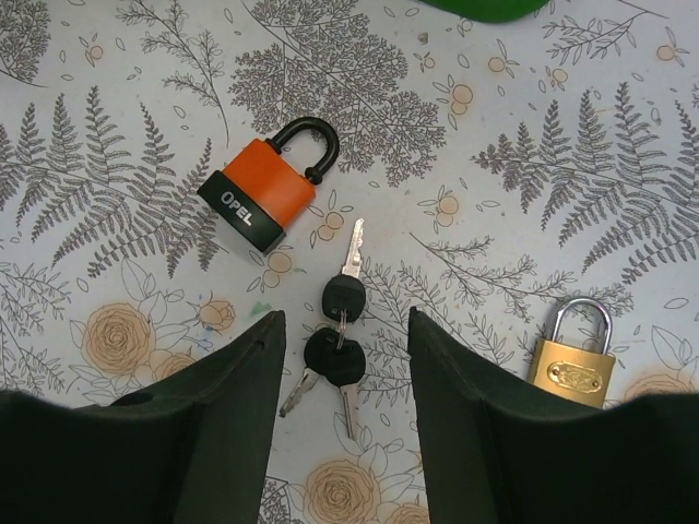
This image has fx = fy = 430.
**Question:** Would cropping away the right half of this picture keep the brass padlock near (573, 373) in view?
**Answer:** no

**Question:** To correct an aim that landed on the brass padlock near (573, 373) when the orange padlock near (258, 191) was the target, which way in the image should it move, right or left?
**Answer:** left

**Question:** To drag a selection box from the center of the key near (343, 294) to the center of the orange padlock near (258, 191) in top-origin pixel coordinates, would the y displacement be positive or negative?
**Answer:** negative

